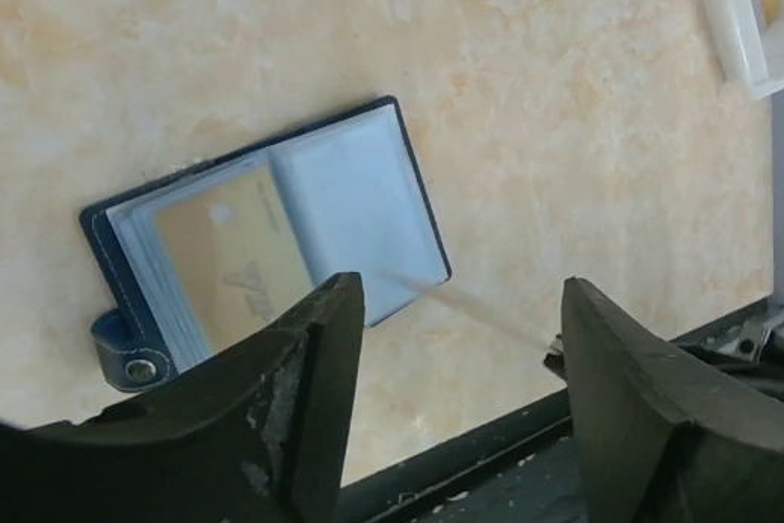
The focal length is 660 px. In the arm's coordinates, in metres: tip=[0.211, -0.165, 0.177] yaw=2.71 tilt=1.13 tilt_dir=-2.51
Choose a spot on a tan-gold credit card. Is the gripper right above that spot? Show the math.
Tan-gold credit card: pixel (227, 236)
Spot straight below the gripper: (179, 268)
Error right in the picture ~ 0.020 m
Error up in the picture ~ 0.012 m
Picture right, in the arm's axes = (cos(yaw), sin(yaw)) = (cos(2.71), sin(2.71)) = (-0.908, 0.418)
Picture up, in the arm's axes = (-sin(yaw), cos(yaw)) = (-0.418, -0.908)
Move = error right * picture right + error up * picture up = 0.020 * (-0.908, 0.418) + 0.012 * (-0.418, -0.908) = (-0.023, -0.003) m
New position = tip + move = (0.211, -0.165) + (-0.023, -0.003) = (0.188, -0.168) m
Distance to move = sqrt((-0.023)**2 + (-0.003)**2) = 0.023 m
Lined up (within 0.02 m)? 0.023 >= 0.02, so no
